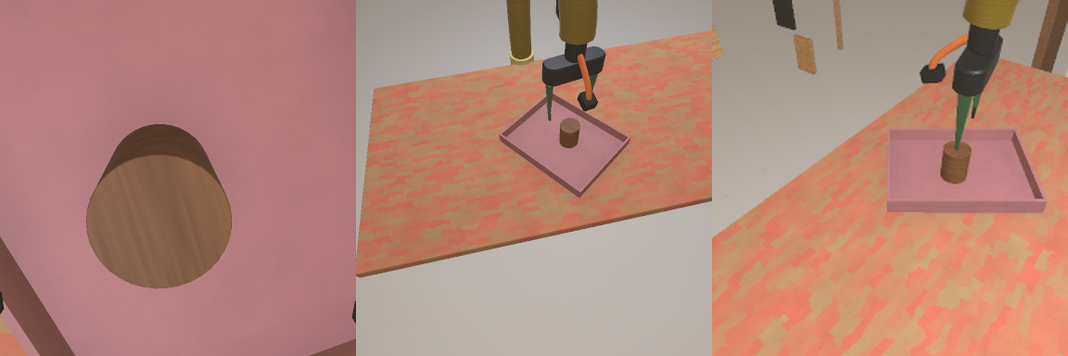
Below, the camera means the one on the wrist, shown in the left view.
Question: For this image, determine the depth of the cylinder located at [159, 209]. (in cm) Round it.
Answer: 15

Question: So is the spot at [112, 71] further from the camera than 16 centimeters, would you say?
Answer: yes

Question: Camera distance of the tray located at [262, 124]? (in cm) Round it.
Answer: 21

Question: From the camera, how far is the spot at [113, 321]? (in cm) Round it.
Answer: 24

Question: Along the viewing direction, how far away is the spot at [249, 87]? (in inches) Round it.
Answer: 8

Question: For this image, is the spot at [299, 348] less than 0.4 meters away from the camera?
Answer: yes

